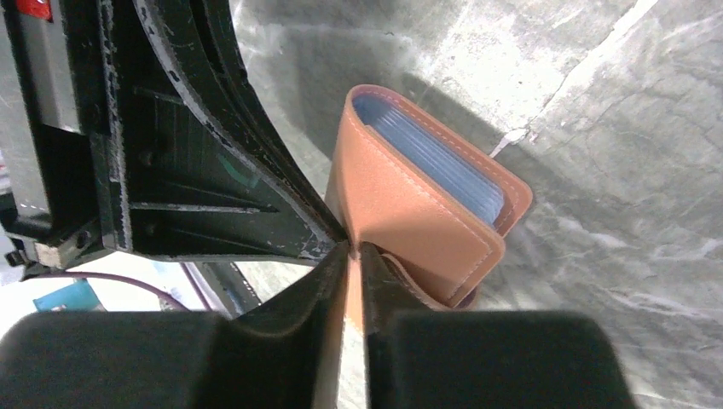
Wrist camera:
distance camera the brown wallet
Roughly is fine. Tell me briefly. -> Somewhere near 12 centimeters.
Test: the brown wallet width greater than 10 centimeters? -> No.
